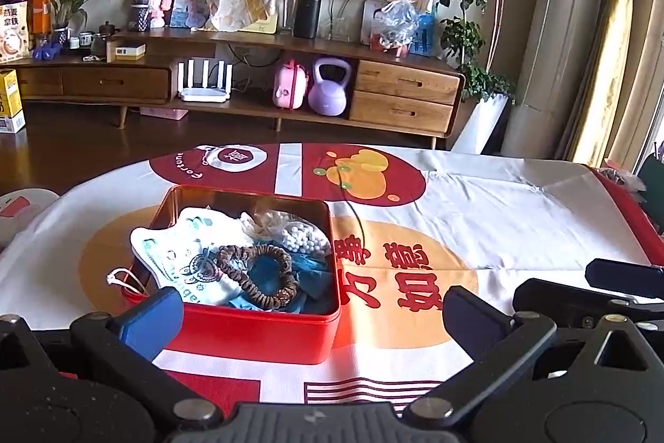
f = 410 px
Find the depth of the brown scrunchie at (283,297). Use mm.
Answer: Around 338 mm
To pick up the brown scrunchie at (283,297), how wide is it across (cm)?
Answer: Around 6.7 cm
